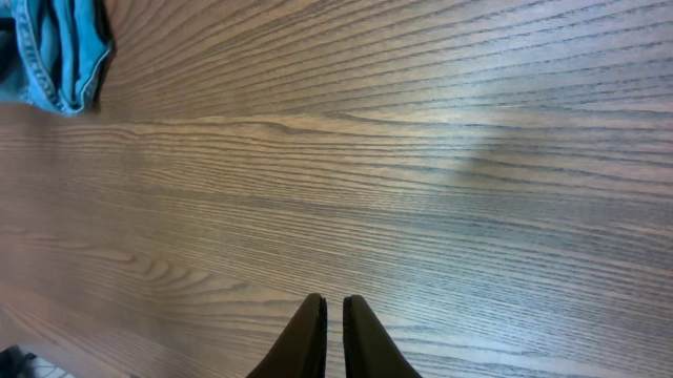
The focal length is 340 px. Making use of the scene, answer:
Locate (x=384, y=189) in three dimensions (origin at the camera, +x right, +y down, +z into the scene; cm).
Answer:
(3.8, 0.1, 25.5)

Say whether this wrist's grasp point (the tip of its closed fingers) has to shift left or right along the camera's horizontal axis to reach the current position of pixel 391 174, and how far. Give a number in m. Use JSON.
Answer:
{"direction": "right", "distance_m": 0.043}

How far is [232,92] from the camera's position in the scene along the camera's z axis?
0.299m

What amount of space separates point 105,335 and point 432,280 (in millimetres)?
505

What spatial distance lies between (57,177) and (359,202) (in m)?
0.451

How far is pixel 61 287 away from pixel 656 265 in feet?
2.337

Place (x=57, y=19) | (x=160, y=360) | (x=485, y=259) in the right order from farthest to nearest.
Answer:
(x=160, y=360) > (x=57, y=19) > (x=485, y=259)

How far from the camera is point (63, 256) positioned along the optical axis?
0.510 metres

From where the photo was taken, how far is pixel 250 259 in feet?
1.092

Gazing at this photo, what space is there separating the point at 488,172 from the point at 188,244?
306 millimetres

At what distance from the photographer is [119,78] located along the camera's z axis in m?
0.363

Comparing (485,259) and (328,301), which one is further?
(328,301)

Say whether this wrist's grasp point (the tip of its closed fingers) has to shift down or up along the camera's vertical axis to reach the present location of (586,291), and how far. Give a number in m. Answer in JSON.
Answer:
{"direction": "down", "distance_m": 0.030}

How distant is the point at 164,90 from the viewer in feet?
1.105

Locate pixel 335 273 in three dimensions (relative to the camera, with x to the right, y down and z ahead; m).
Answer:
(0.002, 0.073, 0.291)

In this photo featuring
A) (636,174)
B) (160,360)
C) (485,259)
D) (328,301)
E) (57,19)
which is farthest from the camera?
(160,360)

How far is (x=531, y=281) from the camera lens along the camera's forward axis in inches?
8.75

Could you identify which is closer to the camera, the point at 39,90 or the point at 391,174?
the point at 391,174

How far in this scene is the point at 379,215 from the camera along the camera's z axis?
261 millimetres

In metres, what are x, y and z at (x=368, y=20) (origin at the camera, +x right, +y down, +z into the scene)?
(0.024, -0.115, 0.234)

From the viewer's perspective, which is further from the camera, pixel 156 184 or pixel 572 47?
pixel 156 184

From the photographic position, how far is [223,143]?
31.6cm

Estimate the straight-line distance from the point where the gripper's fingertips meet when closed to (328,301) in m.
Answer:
0.217

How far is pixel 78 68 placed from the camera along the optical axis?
372 millimetres

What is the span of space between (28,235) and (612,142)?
747 millimetres

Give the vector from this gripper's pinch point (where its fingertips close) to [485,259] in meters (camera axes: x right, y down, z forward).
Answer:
(0.104, 0.015, 0.138)

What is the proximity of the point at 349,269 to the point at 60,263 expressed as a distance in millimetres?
493
